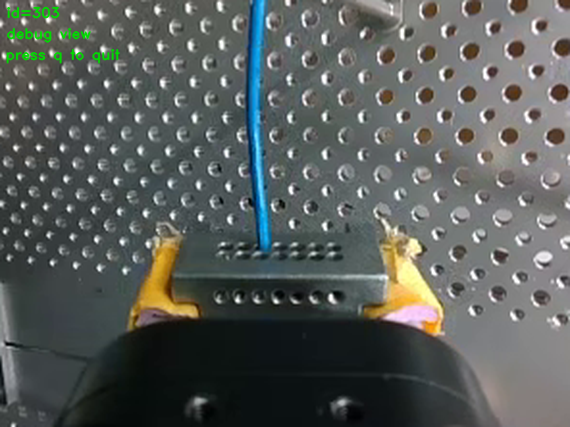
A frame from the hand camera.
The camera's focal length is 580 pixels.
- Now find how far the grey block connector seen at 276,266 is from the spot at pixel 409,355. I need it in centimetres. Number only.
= 4.0
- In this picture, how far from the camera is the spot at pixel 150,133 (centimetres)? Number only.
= 35.2
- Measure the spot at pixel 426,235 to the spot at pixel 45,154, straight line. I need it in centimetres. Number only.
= 25.2
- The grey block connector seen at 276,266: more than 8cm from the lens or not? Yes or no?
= Yes
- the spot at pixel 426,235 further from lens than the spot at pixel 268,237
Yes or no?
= Yes
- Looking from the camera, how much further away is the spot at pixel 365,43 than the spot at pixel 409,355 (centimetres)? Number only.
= 21.2
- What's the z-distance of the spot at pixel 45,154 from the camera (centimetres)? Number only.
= 38.4
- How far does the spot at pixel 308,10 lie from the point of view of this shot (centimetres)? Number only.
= 30.1
